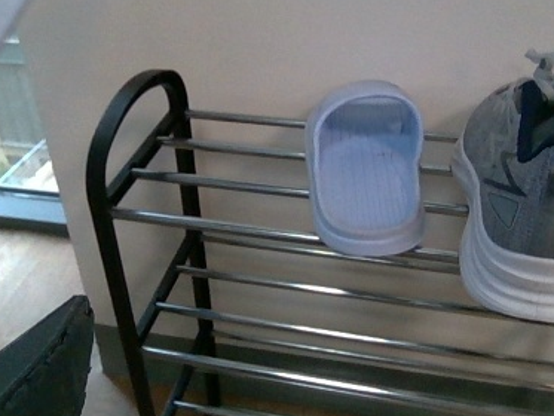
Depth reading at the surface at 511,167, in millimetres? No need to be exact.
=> roughly 335 millimetres
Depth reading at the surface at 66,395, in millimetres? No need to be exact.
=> roughly 90 millimetres
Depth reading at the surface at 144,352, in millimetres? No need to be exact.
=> roughly 567 millimetres
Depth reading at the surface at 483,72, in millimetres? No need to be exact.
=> roughly 498 millimetres
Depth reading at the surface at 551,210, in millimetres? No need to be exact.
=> roughly 319 millimetres
